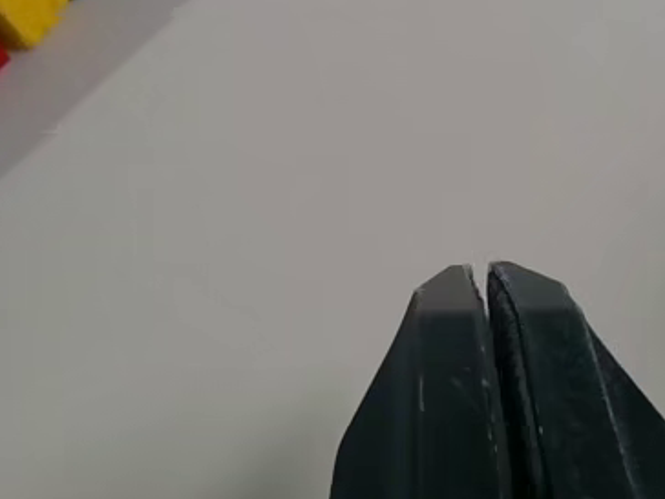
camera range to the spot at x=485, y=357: 0.070 m
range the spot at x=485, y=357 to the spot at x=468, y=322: 0.005 m
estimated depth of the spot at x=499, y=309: 0.079 m
